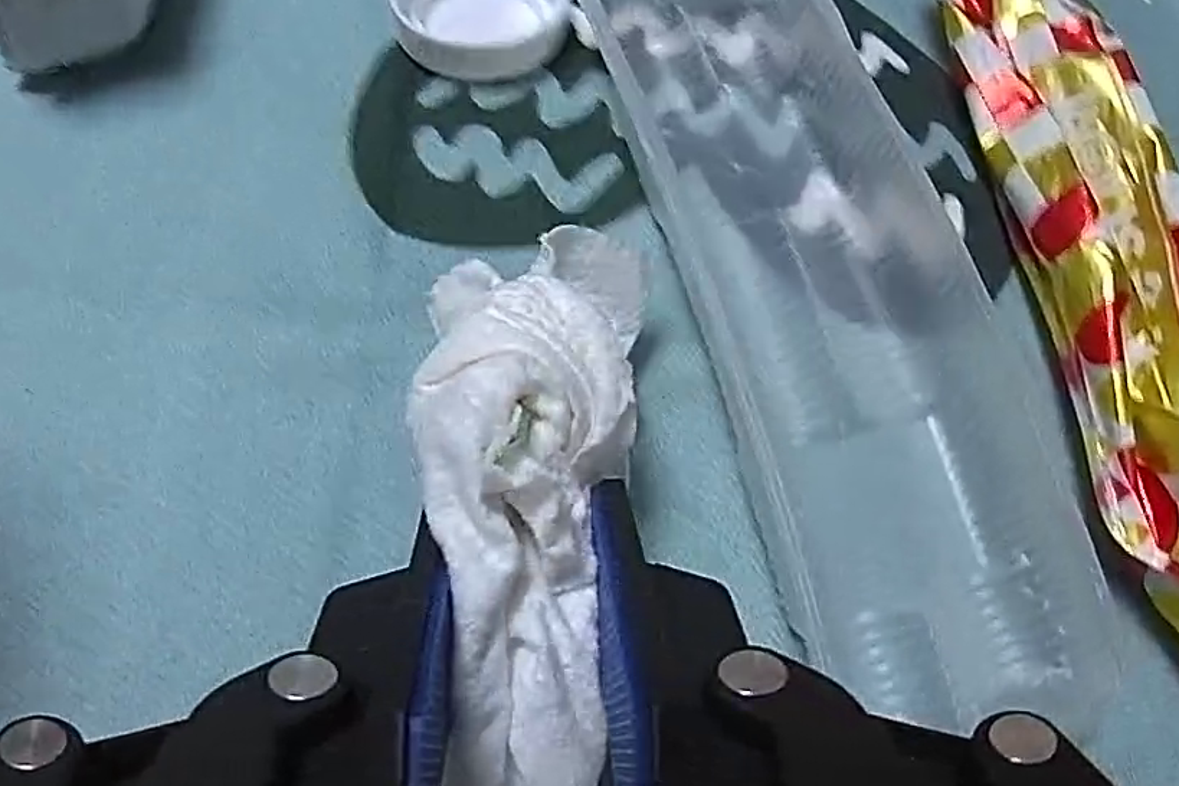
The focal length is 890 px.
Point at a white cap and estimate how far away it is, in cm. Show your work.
Position in the image: (478, 9)
Edge pixels: (389, 10), (575, 10)
Size in pixels = 575 - 389 = 186 px
Real size ≈ 4.2 cm
Depth = focal length * real size / size in pixels = 890 * 4.2 / 186 = 20.1 cm
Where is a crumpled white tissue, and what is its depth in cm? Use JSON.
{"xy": [533, 445], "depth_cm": 11.1}
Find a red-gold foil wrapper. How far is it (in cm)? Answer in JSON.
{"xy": [1101, 229], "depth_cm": 14.7}
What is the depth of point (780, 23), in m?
0.186
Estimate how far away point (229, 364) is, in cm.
15.2
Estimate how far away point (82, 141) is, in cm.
18.0
